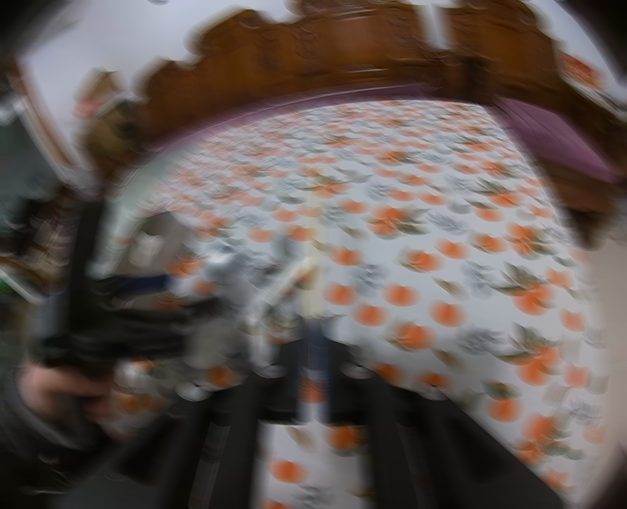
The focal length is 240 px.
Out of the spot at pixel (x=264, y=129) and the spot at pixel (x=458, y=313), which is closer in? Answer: spot at pixel (x=458, y=313)
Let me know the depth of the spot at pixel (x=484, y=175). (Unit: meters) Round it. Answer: 0.26
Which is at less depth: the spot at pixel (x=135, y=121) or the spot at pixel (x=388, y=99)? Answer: spot at pixel (x=388, y=99)
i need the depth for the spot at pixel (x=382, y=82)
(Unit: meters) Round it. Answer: 0.87
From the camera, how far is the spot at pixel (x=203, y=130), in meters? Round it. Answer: 1.19
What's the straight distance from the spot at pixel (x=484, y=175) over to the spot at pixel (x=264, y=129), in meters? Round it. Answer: 0.51
